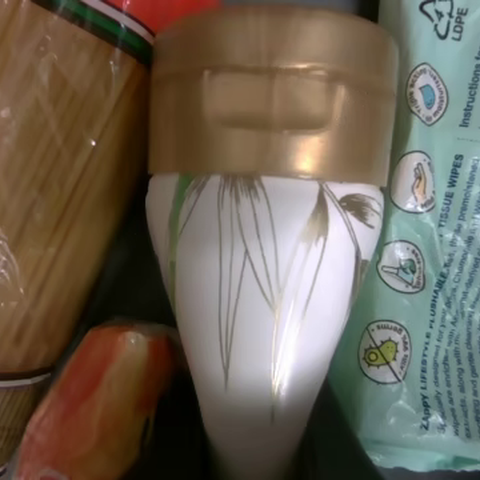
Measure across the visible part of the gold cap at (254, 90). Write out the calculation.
True size: about 4.1 cm
Opposite edges: (152, 85), (395, 99)
Apparent size = sqrt((395 - 152)^2 + (99 - 85)^2) = 243 px
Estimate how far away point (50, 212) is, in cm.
8.7
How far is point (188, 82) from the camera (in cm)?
6.7
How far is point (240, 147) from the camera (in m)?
0.065
